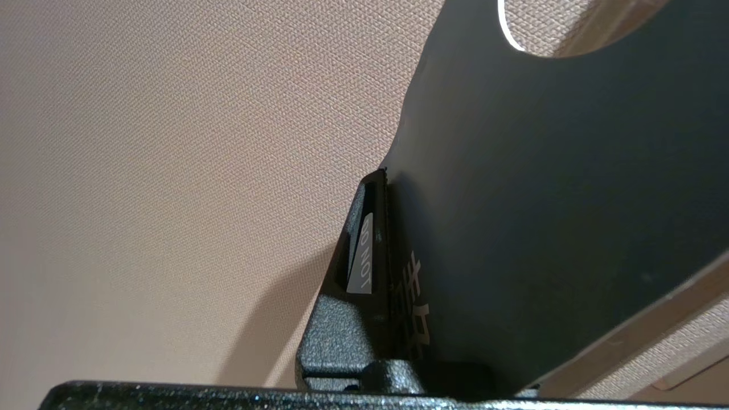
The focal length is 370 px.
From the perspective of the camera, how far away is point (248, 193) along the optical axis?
178 millimetres

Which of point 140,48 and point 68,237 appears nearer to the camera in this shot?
point 140,48

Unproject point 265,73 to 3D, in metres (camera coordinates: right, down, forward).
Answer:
(-0.042, -0.054, 0.151)

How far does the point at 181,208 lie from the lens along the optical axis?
19.8 centimetres

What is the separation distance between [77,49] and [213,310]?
15.5 centimetres

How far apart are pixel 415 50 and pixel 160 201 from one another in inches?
6.24

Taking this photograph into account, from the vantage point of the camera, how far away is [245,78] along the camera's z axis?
15.5cm

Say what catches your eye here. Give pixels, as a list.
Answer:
- sign [558, 187]

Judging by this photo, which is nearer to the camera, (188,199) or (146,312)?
(188,199)

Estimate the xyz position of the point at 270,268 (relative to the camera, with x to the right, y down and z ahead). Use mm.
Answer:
(-50, 33, 191)

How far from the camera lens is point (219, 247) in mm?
199

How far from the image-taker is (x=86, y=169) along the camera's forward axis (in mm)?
214

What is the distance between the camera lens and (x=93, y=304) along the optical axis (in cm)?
26.8

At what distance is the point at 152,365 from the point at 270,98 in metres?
0.235

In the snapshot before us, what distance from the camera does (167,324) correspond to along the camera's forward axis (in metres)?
0.244

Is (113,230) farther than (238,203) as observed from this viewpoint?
Yes

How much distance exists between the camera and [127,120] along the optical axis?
18.8 cm

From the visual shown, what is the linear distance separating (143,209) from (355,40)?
0.521 feet
